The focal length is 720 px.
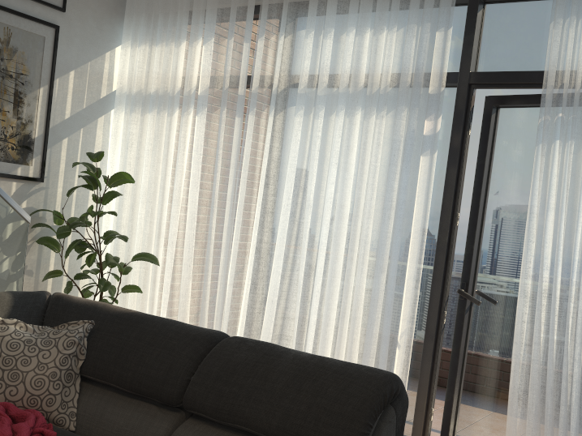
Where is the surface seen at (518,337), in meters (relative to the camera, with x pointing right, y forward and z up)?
(1.00, 3.20, -0.53)

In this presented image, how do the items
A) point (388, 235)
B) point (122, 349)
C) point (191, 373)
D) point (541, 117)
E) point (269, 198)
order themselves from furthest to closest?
point (269, 198) > point (388, 235) > point (541, 117) > point (122, 349) > point (191, 373)

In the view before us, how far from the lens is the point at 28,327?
2.56 metres

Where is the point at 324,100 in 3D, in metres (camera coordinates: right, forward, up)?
(0.18, 4.00, 0.64)

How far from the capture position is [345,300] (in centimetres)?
385

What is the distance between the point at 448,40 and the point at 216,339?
6.84ft

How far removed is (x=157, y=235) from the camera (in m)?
4.59

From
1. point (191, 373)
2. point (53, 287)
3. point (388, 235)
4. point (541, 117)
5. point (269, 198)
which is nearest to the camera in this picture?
point (191, 373)

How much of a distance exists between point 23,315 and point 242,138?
2.27 meters

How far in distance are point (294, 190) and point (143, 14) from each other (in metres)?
1.69

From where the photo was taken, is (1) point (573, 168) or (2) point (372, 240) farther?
(2) point (372, 240)

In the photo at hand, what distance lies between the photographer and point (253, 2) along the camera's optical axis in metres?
4.30

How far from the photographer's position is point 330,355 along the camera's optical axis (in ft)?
13.1

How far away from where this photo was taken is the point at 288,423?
2.08 m

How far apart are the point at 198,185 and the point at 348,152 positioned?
1047 millimetres

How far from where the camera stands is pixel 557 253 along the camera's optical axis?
3.22 m

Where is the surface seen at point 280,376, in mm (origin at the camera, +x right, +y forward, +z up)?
(-33, 2210, -491)

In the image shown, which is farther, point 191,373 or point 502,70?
point 502,70

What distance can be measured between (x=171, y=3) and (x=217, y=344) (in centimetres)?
293

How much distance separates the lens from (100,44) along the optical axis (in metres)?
4.83

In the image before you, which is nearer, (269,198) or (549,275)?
(549,275)

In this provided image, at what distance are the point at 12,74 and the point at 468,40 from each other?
2621 mm

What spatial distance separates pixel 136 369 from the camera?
2.43 m
